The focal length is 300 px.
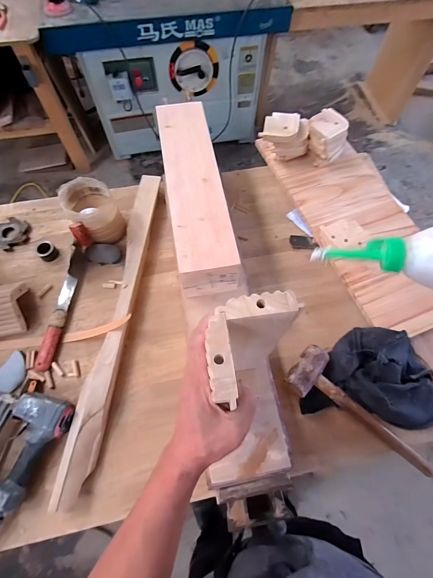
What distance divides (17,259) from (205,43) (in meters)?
1.29

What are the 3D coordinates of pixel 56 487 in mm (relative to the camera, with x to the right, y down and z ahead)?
(-287, 357, 532)

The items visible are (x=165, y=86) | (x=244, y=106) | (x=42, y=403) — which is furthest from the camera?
(x=244, y=106)

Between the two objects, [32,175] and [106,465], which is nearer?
[106,465]

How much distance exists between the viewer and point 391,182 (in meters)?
1.82

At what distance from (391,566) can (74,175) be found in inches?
98.55

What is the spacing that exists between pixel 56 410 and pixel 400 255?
0.62 m

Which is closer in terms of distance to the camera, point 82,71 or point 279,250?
point 279,250

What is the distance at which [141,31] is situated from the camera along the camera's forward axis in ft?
4.21

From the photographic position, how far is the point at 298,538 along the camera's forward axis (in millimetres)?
416

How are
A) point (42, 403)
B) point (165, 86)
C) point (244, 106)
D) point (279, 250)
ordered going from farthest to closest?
point (244, 106) > point (165, 86) > point (279, 250) > point (42, 403)

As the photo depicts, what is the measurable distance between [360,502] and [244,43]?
2074mm

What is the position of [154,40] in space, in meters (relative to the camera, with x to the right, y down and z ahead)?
(-0.271, -1.095, 1.316)

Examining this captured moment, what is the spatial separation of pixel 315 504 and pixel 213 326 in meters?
1.31

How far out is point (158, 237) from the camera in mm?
809

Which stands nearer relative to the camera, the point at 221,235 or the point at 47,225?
the point at 221,235

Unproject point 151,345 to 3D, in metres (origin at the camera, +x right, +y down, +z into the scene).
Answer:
(-0.151, 0.131, 0.691)

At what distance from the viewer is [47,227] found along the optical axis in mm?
826

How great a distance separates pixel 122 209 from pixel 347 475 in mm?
1338

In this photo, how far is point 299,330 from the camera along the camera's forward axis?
28.52 inches

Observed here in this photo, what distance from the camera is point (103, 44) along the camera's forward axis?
1308 mm

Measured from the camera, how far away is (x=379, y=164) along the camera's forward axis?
1.90 metres

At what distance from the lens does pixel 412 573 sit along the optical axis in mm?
1117
